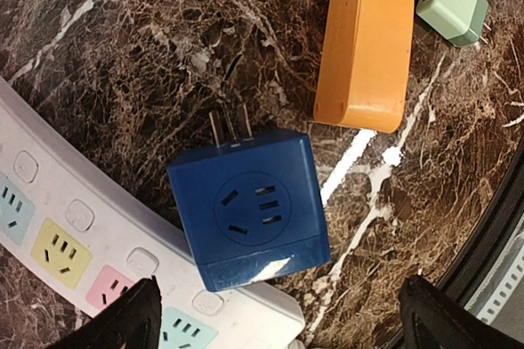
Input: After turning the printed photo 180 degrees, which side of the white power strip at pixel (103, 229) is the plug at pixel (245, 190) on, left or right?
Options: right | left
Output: left
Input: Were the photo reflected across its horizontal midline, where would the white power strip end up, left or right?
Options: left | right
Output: left
